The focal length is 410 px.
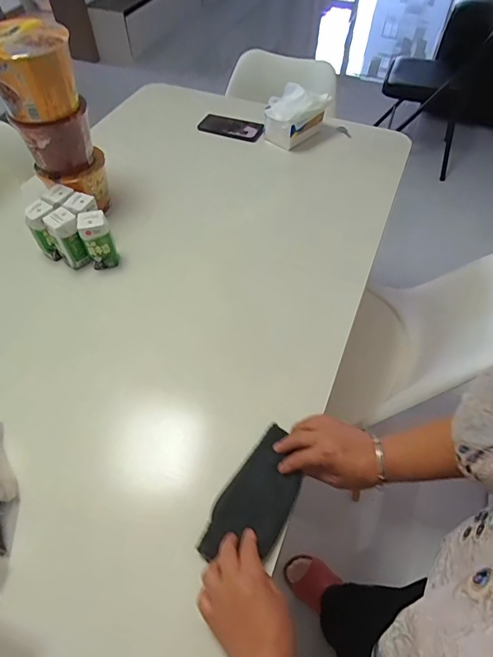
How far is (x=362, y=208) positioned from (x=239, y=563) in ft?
2.72

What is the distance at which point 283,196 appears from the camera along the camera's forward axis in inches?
41.05

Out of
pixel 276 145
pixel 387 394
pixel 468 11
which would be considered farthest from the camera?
pixel 468 11

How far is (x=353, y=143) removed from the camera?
101.7 centimetres

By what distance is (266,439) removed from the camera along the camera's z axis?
56.9cm

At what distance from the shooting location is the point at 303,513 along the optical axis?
1.46 m

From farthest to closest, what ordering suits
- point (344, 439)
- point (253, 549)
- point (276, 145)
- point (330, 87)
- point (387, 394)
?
point (330, 87)
point (387, 394)
point (276, 145)
point (344, 439)
point (253, 549)

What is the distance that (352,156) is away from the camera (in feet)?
3.29

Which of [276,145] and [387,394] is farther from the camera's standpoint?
[387,394]

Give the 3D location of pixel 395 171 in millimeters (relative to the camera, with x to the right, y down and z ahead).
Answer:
(349, -367, 950)

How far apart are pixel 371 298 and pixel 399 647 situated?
36.74 inches

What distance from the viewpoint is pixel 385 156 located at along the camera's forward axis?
3.205 feet

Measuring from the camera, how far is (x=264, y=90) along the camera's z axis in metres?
1.22

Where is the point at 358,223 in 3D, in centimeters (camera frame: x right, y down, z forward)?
(27.6, -25.9, 99.9)

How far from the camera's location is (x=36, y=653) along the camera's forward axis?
1.477 feet

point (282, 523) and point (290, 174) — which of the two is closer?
point (282, 523)

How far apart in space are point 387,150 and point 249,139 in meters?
0.34

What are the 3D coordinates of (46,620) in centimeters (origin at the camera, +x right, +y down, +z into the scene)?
(-24.0, 35.0, 48.4)

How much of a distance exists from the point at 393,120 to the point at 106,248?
2.04m

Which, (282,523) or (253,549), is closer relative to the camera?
(253,549)

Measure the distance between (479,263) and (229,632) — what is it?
2.553 feet

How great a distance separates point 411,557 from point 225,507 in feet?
3.83

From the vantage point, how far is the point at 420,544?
1.37m
